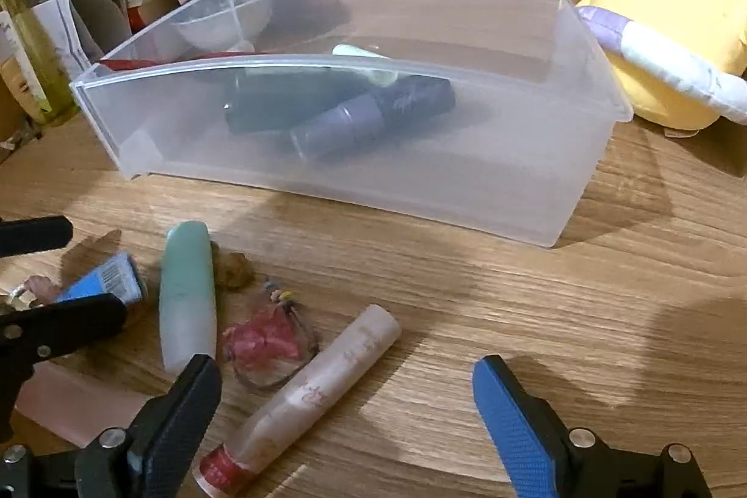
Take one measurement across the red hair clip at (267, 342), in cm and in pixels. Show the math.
Real size ≈ 3.4 cm
Edges: (234, 375), (299, 313)
Apparent size = √((299 − 234)² + (375 − 313)²) = 90 px
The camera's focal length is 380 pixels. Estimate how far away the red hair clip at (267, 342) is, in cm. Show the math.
Distance = focal length × real size ÷ apparent size = 380 × 3.4 ÷ 90 = 14.4 cm
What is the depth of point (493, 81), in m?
0.10
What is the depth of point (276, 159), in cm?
16.3
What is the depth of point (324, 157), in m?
0.15
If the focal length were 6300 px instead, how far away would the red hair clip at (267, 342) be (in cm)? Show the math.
Distance = focal length × real size ÷ apparent size = 6300 × 3.4 ÷ 90 = 238.0 cm
